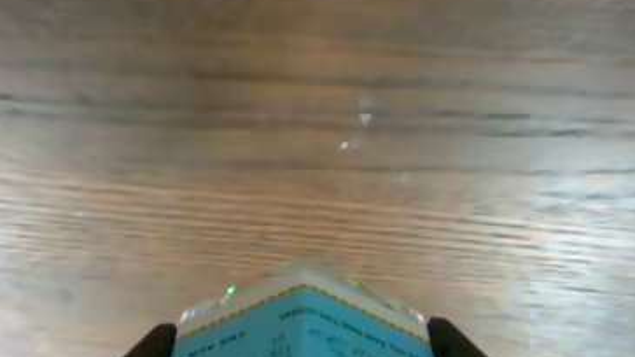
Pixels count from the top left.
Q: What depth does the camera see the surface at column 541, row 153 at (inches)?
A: 5.1
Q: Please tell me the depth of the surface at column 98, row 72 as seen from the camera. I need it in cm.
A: 11.9
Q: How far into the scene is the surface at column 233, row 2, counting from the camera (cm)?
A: 11.2
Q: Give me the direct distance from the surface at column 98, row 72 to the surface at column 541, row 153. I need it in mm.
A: 99
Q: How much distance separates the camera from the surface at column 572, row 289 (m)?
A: 0.150
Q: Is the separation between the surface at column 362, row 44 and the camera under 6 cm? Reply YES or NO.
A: NO.
